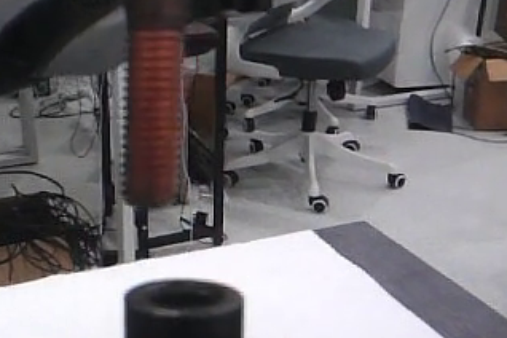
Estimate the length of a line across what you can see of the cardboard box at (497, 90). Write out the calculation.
Actual span: about 29.4 cm
Endpoints: (494, 129), (500, 59)
Span in the image = sqrt((500 - 494)^2 + (129 - 59)^2) = 70 px
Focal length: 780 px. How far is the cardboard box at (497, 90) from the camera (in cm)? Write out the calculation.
Distance = focal length * actual span / span in the image = 780 * 29.4 / 70 = 327.6 cm
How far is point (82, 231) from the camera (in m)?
2.195
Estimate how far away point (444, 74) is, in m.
3.711
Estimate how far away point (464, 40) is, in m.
3.655
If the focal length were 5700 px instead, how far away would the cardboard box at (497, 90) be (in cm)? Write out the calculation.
Distance = focal length * actual span / span in the image = 5700 * 29.4 / 70 = 2394.0 cm
